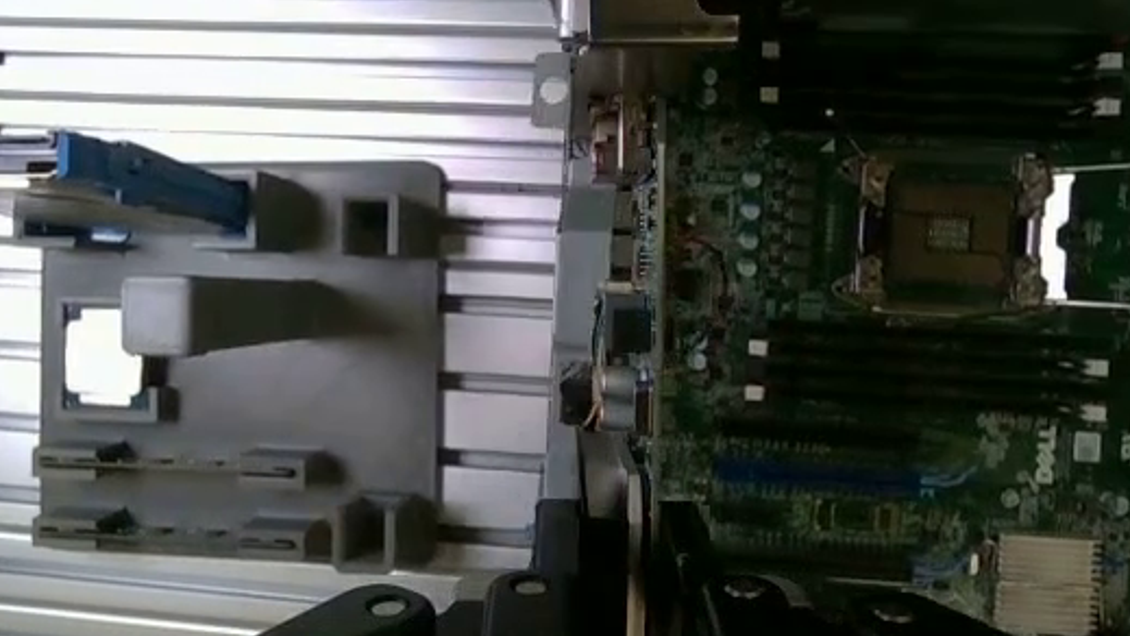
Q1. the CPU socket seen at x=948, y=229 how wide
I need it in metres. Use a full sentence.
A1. For the CPU socket seen at x=948, y=229, the width is 0.079 m.

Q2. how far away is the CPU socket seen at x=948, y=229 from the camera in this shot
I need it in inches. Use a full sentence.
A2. The camera sees the CPU socket seen at x=948, y=229 at a depth of 15.4 in.

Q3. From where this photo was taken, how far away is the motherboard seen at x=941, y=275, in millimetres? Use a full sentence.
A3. From the viewpoint of this photo, the motherboard seen at x=941, y=275 is 392 mm away.

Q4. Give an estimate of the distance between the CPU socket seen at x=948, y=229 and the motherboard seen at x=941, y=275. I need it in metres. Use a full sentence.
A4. Between the CPU socket seen at x=948, y=229 and the motherboard seen at x=941, y=275, the distance is 0.021 m.

